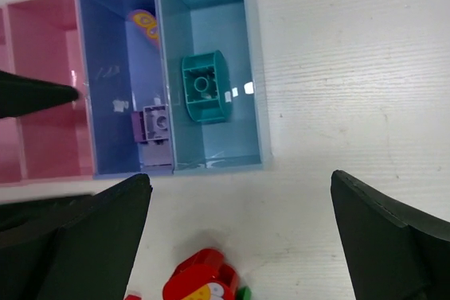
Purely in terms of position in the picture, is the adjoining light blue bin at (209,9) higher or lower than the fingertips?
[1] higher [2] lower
[1] higher
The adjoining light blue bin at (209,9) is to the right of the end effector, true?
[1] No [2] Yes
[1] No
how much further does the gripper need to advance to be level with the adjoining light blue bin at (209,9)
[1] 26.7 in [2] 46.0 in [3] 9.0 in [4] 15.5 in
[3] 9.0 in
